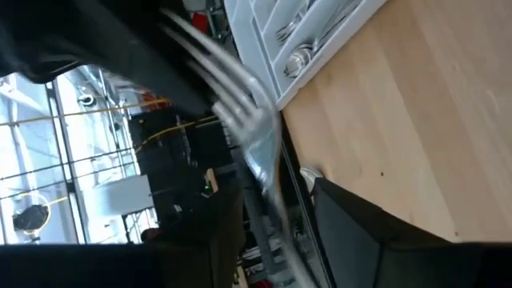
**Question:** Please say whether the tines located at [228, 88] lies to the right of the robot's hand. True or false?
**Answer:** false

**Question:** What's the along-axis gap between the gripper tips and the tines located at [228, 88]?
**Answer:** approximately 0.8 centimetres

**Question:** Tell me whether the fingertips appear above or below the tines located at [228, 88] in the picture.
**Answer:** below

